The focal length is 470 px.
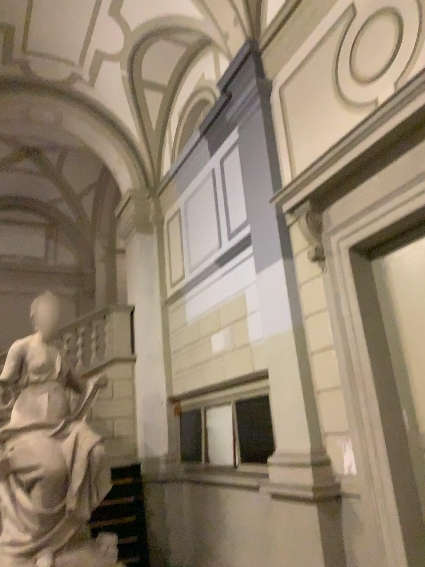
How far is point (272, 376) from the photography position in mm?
4789

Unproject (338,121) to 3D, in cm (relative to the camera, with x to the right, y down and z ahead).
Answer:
(116, -142, 432)

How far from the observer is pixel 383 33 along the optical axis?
3969mm

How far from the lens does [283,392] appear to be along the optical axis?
4.68 meters

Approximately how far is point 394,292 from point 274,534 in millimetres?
2589

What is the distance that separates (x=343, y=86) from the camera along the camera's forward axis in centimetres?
432

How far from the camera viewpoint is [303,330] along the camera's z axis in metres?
4.62

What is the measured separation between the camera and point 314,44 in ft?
16.1

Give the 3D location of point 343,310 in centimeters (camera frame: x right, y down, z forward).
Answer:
(116, 29, 417)

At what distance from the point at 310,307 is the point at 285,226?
0.93m

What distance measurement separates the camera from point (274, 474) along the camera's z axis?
4496 millimetres

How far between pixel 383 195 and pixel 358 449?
2093 millimetres

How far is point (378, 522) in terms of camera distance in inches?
145

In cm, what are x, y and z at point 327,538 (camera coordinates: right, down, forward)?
(99, 222, 402)

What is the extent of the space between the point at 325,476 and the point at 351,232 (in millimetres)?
2157

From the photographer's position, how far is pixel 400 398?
151 inches
